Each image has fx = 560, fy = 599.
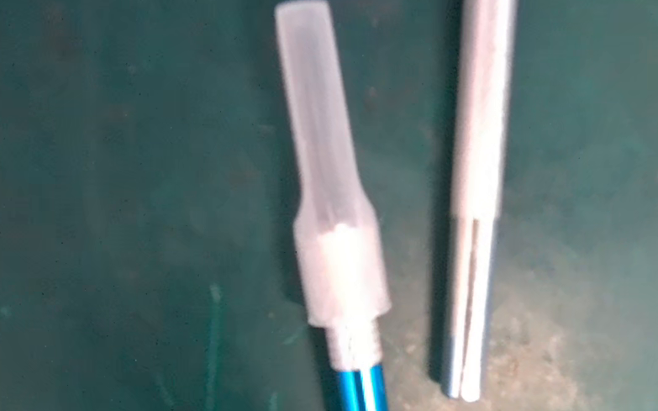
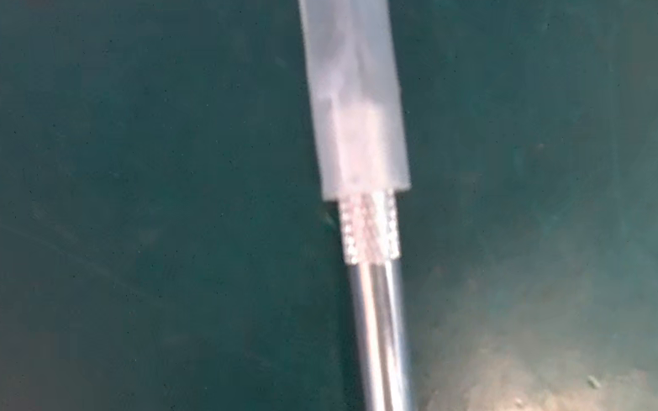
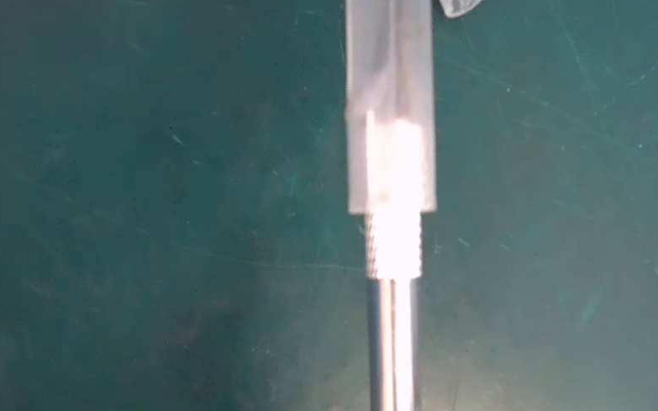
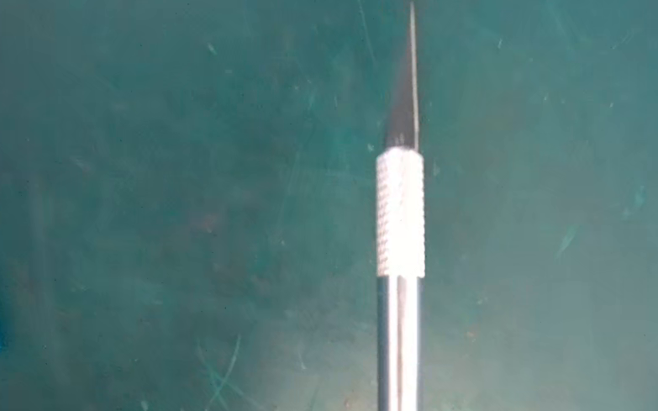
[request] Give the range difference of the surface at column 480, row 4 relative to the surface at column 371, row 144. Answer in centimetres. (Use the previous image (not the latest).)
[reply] 8.0 cm
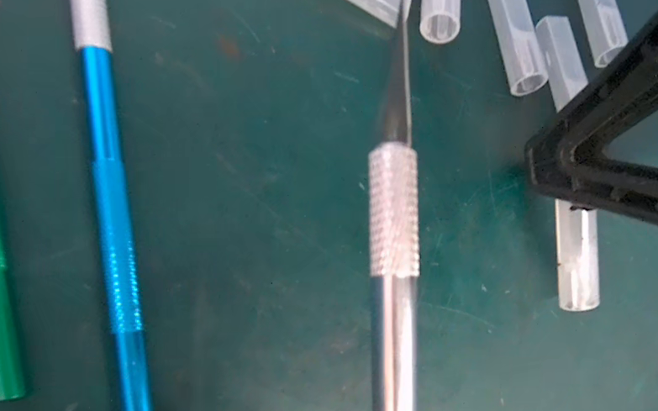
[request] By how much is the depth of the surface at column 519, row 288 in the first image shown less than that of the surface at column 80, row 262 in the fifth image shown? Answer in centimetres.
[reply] 5.0 cm
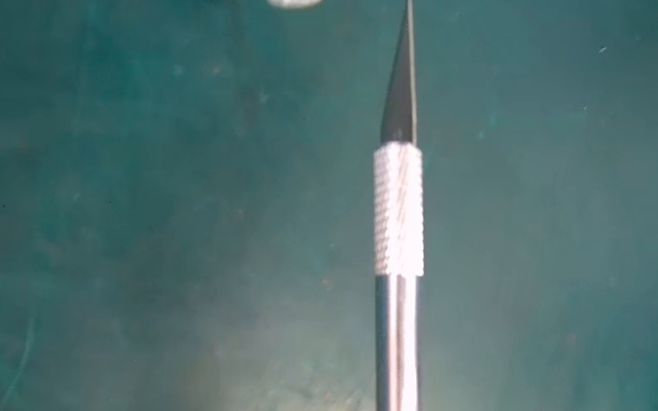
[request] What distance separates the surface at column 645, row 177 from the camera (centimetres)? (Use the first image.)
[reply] 9.5 cm
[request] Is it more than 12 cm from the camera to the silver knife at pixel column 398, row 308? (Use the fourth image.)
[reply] No
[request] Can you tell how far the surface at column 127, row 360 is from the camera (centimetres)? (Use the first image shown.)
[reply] 8.8 cm
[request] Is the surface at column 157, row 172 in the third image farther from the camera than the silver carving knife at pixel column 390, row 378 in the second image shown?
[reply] Yes
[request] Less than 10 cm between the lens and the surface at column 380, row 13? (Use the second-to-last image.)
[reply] No
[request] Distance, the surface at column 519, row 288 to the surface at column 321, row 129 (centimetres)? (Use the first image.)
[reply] 4.2 cm
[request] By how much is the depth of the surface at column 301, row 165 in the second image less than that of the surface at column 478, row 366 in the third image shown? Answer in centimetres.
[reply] 5.9 cm
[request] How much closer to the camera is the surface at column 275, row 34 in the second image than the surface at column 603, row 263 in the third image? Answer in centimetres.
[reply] 7.0 cm
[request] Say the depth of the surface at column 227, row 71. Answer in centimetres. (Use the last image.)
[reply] 15.2 cm
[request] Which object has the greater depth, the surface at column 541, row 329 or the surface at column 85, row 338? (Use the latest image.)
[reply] The surface at column 541, row 329
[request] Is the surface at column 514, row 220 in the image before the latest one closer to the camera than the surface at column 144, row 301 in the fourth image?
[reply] No
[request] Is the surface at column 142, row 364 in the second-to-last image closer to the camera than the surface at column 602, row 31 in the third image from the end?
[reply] Yes
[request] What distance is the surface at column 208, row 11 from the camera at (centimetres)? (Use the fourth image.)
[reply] 16.6 cm
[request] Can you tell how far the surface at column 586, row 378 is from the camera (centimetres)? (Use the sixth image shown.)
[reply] 18.4 cm
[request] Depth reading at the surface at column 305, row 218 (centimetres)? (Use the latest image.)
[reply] 15.3 cm
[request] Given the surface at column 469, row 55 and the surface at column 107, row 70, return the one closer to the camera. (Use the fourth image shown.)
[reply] The surface at column 107, row 70
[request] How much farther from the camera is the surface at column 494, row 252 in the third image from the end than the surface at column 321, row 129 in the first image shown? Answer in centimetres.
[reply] 8.2 cm
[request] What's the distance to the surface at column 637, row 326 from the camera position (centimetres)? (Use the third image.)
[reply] 15.6 cm
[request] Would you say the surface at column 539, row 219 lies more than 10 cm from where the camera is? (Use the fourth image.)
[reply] Yes
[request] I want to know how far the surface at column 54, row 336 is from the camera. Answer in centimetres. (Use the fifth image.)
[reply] 13.9 cm
